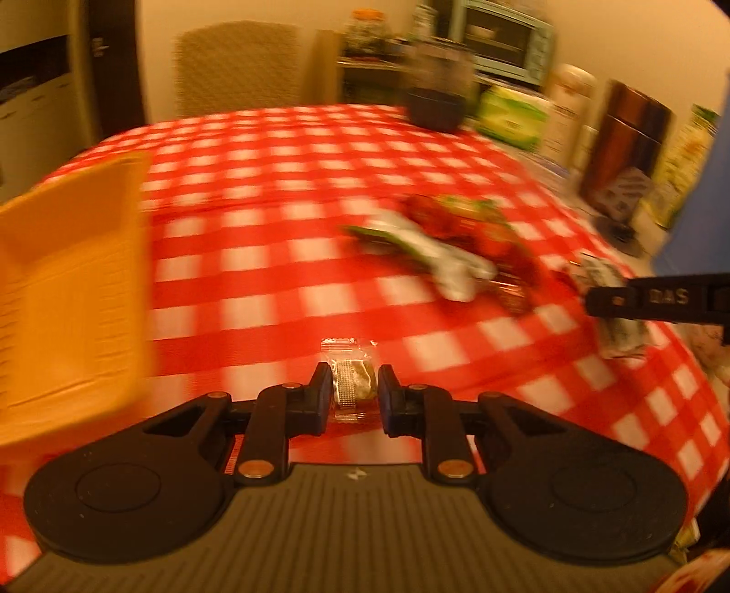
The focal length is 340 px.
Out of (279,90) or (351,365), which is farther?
(279,90)

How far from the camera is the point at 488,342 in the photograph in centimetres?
21.5

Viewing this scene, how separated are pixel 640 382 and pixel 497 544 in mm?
256

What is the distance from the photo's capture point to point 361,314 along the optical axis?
0.226 m

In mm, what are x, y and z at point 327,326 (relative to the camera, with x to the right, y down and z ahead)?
(-18, 24, 217)

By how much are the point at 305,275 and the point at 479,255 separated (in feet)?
0.434

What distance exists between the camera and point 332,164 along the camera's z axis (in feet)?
1.292

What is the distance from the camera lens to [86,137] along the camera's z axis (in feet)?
7.010

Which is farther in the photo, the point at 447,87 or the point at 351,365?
the point at 447,87

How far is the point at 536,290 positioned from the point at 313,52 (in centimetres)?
134.7

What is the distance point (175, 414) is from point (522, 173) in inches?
19.13

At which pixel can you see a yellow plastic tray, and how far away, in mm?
[69,283], 219 mm

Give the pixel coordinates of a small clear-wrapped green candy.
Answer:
[354, 381]

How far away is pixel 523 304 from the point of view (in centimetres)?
23.4

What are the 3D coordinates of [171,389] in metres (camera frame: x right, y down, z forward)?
(-0.107, 0.059, 0.171)

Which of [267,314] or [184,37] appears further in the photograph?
[184,37]

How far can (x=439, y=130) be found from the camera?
1.762 ft

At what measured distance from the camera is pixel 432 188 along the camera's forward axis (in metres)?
0.366

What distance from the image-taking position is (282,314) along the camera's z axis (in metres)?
0.220
